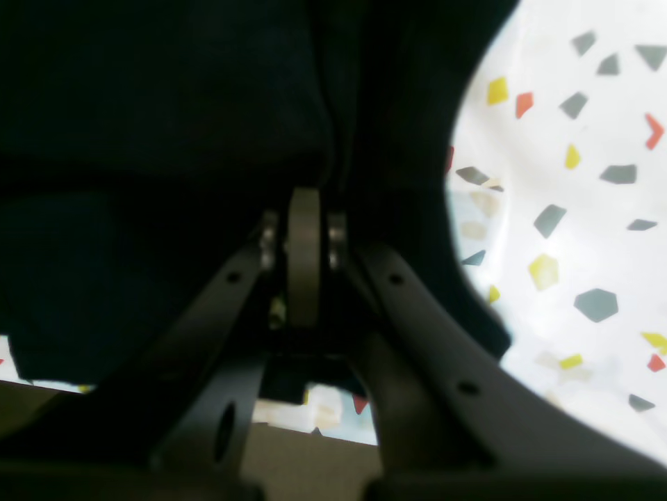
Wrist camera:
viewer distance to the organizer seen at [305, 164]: no organizer in this image
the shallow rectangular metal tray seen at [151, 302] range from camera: not visible
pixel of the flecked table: [597, 208]
